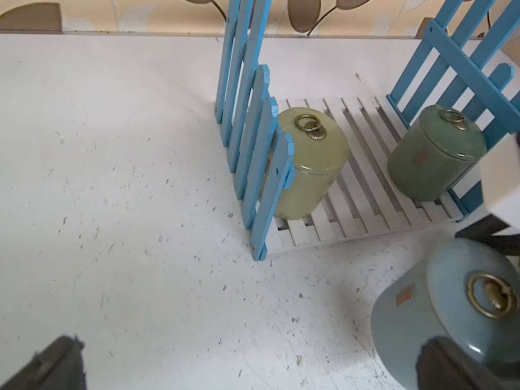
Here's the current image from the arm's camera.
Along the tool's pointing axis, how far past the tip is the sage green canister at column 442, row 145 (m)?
0.28 m
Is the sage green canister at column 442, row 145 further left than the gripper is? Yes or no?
No
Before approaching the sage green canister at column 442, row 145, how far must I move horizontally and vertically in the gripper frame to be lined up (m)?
0.21 m to the right / 0.08 m down
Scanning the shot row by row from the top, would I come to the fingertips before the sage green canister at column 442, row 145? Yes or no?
No
